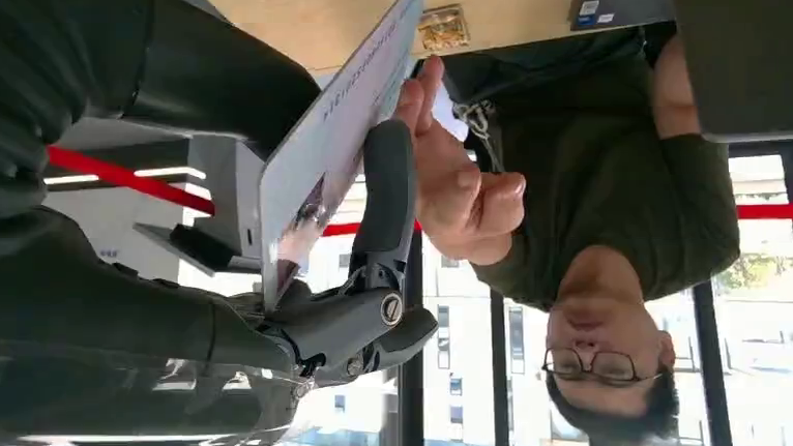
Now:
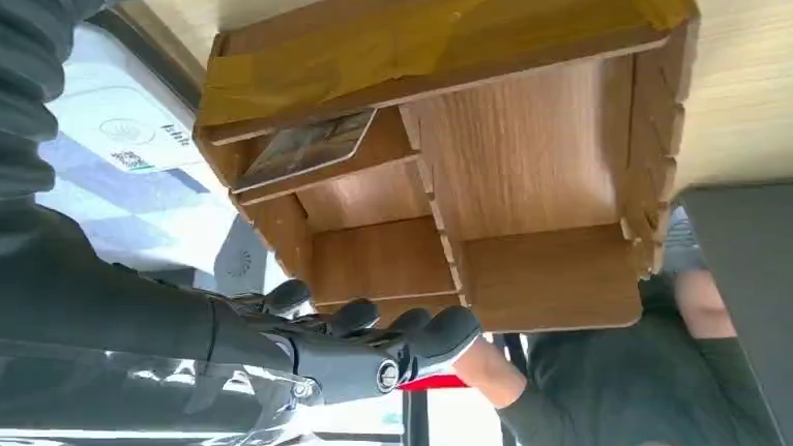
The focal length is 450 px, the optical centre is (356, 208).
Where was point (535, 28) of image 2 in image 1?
out of view
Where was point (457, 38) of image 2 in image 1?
out of view
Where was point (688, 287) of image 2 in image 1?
[668, 80]
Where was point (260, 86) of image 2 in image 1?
out of view
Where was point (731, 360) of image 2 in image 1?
[699, 156]
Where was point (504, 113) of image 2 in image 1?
out of view
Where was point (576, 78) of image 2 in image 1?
out of view
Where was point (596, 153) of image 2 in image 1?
out of view
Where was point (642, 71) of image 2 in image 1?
out of view
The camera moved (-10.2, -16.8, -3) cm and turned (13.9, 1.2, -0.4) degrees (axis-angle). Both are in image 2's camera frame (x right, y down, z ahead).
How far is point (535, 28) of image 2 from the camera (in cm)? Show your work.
Same point in image 1: out of view, so can't triangulate
Estimated depth ≈ 16.9 cm
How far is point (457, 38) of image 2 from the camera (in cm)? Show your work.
Same point in image 1: out of view, so can't triangulate
Estimated depth ≈ 18.0 cm
